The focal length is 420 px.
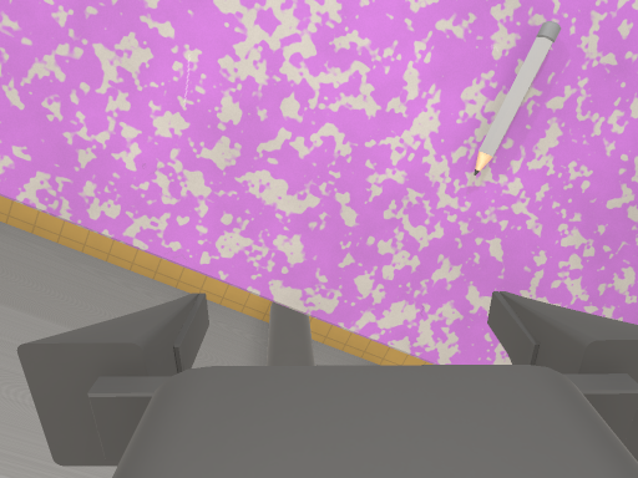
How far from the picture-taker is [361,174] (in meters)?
0.24

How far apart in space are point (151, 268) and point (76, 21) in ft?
2.64

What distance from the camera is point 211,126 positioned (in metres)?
0.23

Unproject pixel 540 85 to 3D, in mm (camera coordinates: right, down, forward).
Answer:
(124, -86, 236)

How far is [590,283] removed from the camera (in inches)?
10.77

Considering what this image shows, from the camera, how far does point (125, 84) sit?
0.22m

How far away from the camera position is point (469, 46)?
0.23m

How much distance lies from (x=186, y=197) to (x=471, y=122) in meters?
0.17

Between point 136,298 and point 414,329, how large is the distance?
729 millimetres

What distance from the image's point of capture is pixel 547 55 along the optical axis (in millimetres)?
232

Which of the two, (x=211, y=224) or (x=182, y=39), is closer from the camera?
(x=182, y=39)

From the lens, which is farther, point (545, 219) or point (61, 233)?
point (61, 233)

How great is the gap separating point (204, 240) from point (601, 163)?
0.784ft

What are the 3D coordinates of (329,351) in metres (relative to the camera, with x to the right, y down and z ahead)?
(0.025, 0.271, 1.015)

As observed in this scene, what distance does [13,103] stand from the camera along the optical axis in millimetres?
217

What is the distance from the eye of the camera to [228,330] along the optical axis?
89.9 centimetres

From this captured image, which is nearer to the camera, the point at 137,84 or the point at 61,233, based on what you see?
the point at 137,84
